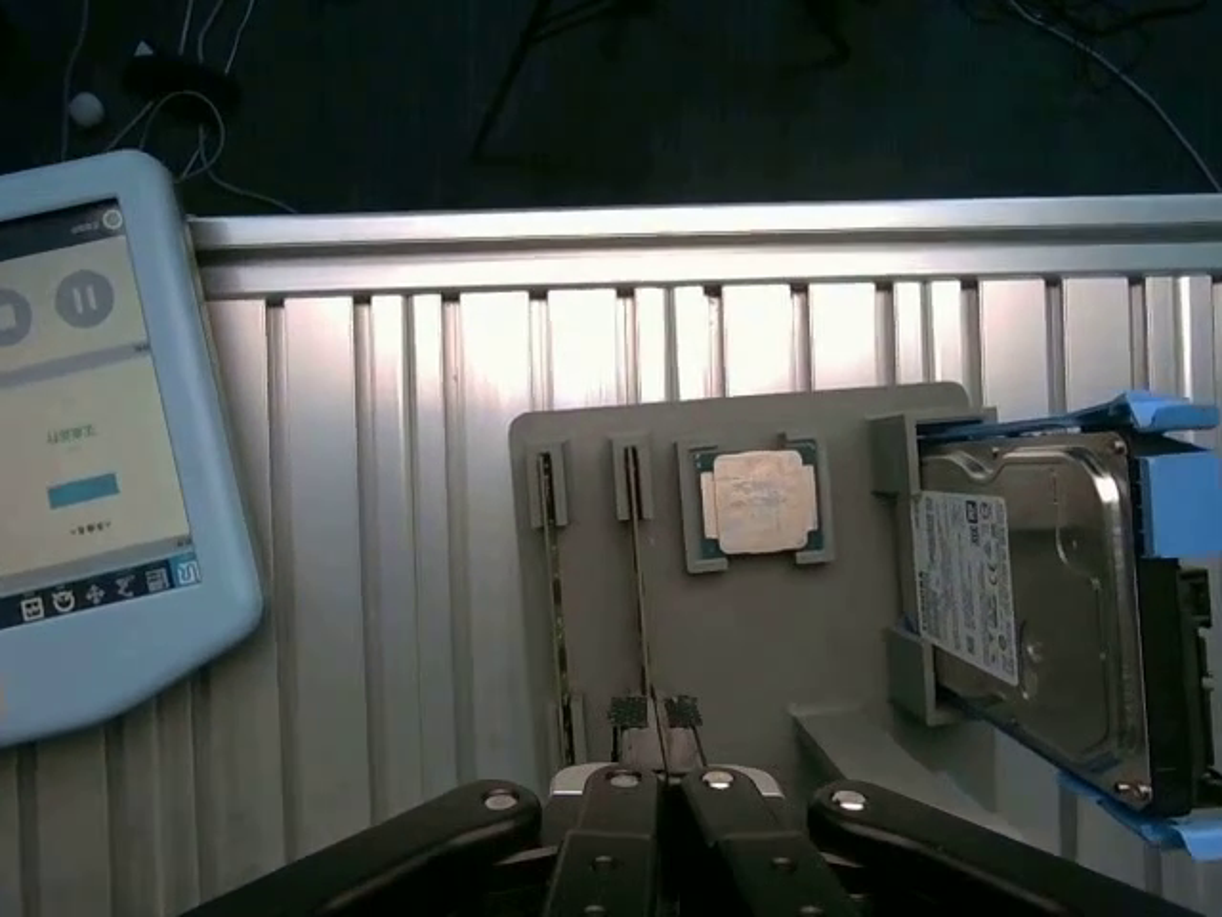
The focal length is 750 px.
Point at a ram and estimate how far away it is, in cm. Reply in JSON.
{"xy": [640, 597], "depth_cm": 33.0}
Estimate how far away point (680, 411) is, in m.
0.34
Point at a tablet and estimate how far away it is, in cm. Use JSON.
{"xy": [96, 440], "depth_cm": 30.8}
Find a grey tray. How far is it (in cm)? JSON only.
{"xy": [841, 690], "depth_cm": 33.6}
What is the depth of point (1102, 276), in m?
0.35
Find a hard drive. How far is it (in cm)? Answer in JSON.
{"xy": [1032, 595], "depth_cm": 23.0}
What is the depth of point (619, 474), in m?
0.31
